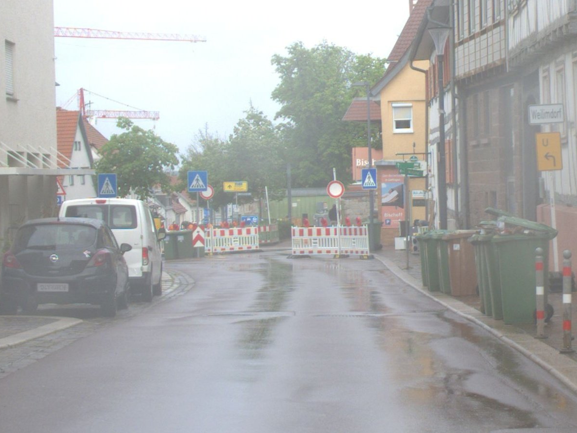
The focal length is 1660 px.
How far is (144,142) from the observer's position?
64.6m

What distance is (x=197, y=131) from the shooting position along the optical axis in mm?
61421

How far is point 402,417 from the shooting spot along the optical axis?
1126 centimetres

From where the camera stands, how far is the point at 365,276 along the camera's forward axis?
55.0 m

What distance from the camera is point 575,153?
27071 mm

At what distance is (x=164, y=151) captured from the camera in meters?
64.6

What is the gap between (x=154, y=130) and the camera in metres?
65.4

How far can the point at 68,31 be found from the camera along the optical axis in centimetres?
4575

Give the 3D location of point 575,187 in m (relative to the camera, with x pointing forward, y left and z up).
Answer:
(30.00, -5.21, 0.52)

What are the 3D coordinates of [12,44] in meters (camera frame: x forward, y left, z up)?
(37.85, 6.24, 3.86)

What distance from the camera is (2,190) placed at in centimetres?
3757

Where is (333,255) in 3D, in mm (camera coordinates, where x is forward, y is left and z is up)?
(56195, -1529, -1314)
